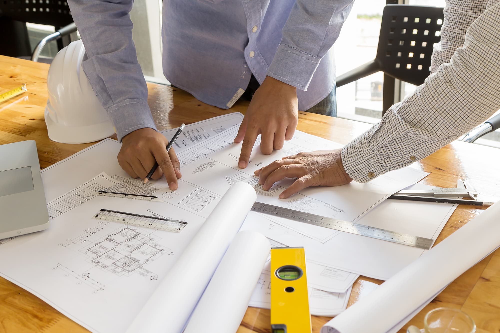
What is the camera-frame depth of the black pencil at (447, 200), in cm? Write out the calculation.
Opposite edges: (390, 196), (492, 204)
Real size parallel to the image plane ≈ 21.8 cm
Size in pixels = √((492 − 390)² + (204 − 196)²) = 102 px
Focal length ≈ 390 px
Distance = focal length × real size ÷ size in pixels = 390 × 21.8 ÷ 102 = 83.4 cm
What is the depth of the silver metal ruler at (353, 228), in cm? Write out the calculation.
Opposite edges: (252, 206), (432, 244)
Real size parallel to the image plane ≈ 35.9 cm
Size in pixels = √((432 − 252)² + (244 − 206)²) = 184 px
Distance = focal length × real size ÷ size in pixels = 390 × 35.9 ÷ 184 = 76.1 cm
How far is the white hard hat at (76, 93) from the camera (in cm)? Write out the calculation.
Opposite edges: (62, 48), (96, 141)
Real size parallel to the image plane ≈ 29.4 cm
Size in pixels = √((96 − 62)² + (141 − 48)²) = 99 px
Distance = focal length × real size ÷ size in pixels = 390 × 29.4 ÷ 99 = 115.8 cm
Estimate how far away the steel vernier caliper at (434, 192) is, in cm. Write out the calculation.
Opposite edges: (394, 194), (476, 199)
Real size parallel to the image plane ≈ 18.0 cm
Size in pixels = √((476 − 394)² + (199 − 194)²) = 82 px
Distance = focal length × real size ÷ size in pixels = 390 × 18.0 ÷ 82 = 85.6 cm
